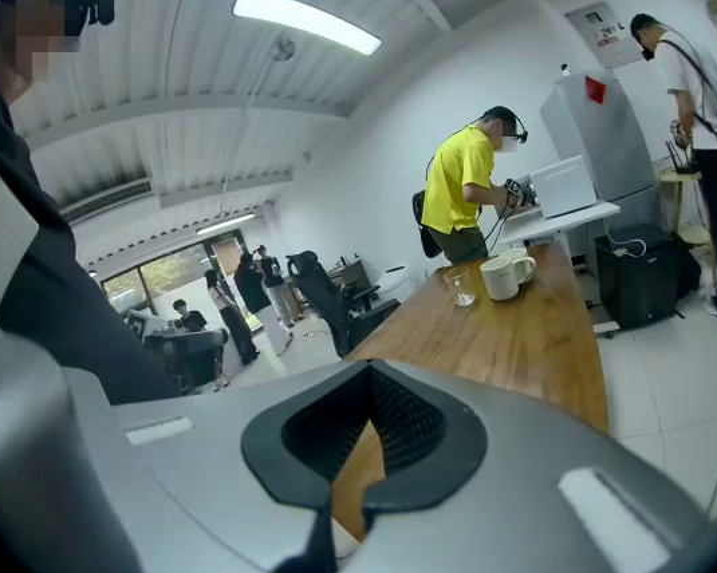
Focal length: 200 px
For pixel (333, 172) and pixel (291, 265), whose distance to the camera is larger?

Pixel (333, 172).

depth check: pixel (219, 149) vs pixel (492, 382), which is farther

Pixel (219, 149).

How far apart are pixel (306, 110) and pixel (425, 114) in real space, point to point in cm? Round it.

134 cm.

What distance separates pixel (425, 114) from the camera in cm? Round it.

158 cm.

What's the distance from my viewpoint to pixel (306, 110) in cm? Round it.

176 cm.

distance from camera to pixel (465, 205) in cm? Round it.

98 cm.

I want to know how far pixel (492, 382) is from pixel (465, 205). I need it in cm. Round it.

100 cm.

